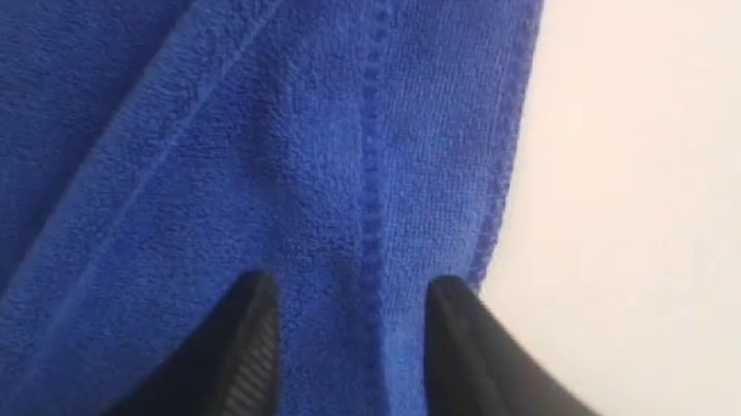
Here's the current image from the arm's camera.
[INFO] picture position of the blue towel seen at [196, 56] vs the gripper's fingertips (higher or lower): higher
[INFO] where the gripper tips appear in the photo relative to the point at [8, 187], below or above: below
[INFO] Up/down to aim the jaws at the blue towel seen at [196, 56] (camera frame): up
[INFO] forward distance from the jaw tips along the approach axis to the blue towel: 4.5 centimetres
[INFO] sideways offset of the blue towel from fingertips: 3.1 centimetres to the left
